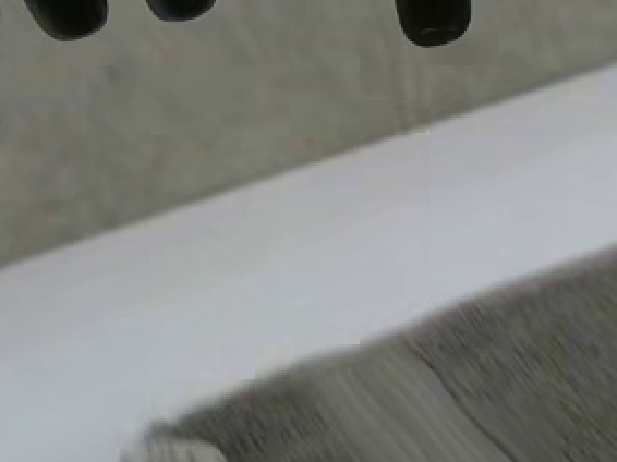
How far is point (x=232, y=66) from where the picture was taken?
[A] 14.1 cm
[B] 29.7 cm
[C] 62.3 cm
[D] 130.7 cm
C
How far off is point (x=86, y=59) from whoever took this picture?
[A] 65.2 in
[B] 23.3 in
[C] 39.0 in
B
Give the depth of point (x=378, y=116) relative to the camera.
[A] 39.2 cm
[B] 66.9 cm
B
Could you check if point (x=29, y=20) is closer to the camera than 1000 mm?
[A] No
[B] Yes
B
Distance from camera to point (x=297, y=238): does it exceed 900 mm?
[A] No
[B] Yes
A
